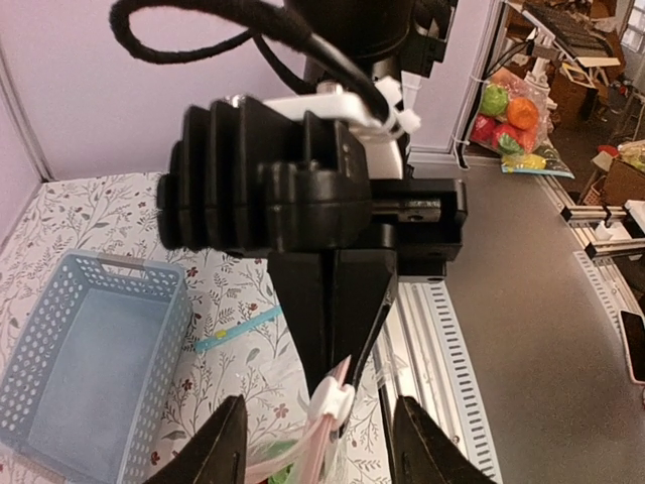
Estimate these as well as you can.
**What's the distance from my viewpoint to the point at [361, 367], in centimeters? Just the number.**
12.5

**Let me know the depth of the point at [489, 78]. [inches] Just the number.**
24.5

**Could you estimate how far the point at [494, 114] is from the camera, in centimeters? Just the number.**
70.2

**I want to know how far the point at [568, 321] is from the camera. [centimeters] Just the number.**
46.7

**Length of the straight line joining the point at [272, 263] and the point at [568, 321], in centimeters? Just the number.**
57.2

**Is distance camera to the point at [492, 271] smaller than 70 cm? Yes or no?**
Yes

